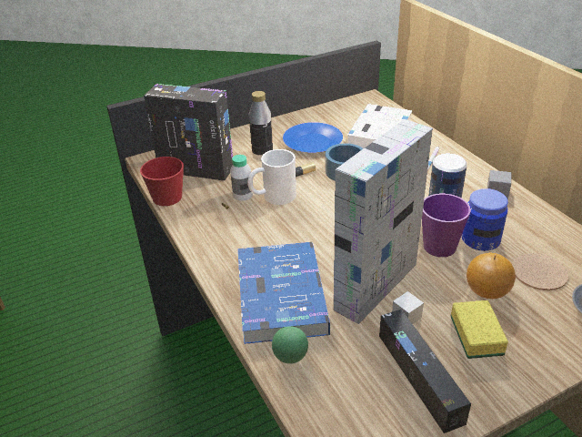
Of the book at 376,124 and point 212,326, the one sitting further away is point 212,326.
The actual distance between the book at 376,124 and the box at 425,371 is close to 0.78 m.
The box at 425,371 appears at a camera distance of 0.88 m.
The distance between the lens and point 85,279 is 2.07 m.
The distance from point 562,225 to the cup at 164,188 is 0.81 m.
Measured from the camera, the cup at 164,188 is 1.27 m away.
